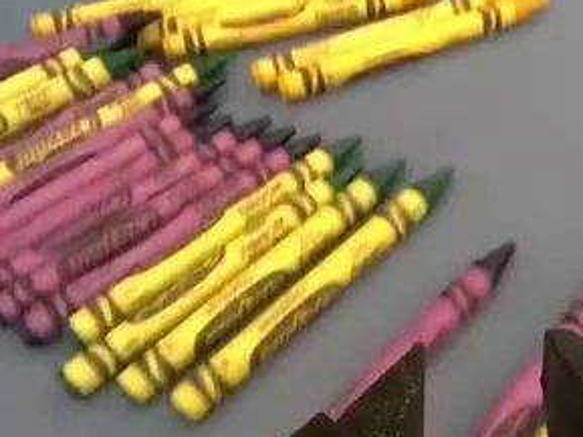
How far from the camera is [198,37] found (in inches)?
8.84

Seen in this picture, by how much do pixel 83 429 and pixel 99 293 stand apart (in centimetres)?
3.3

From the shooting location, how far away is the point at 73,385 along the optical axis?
0.522 feet

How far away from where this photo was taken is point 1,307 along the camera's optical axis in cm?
17.5

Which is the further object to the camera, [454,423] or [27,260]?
[27,260]

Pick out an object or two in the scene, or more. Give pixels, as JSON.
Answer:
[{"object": "loose purple crayon", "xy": [432, 329]}]

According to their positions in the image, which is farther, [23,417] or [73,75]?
[73,75]

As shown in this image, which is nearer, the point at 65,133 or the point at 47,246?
the point at 47,246

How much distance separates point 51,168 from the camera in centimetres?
20.2

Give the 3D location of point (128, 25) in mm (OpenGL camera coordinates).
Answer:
(-51, 62, -226)

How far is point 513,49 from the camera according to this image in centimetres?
20.2

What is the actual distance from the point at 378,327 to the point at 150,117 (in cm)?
9.7

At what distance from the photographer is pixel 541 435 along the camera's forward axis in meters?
0.13

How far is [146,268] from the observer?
0.17 metres

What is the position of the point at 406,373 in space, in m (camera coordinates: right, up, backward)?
(0.015, -0.020, -0.084)

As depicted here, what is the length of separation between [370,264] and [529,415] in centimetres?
5.5

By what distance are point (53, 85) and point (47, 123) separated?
1.2cm

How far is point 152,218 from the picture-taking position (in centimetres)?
18.2
